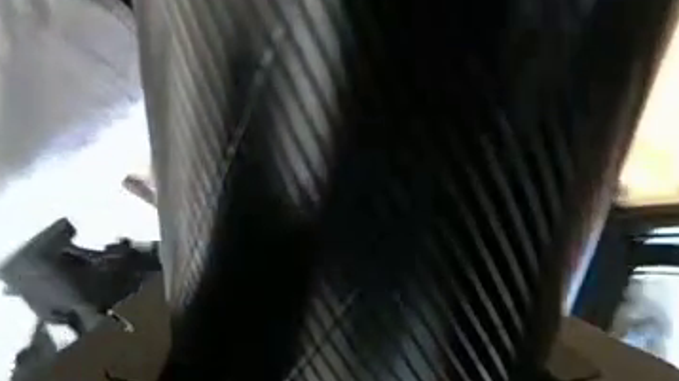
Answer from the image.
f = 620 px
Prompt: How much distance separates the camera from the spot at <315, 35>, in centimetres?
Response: approx. 4.6cm

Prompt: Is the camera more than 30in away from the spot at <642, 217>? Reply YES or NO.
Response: NO

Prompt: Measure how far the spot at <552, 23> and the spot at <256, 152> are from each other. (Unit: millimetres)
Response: approx. 25mm

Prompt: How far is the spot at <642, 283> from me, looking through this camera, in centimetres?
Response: approx. 49.7cm

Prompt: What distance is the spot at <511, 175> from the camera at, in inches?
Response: approx. 2.1in

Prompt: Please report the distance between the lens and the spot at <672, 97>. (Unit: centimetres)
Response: approx. 37.0cm

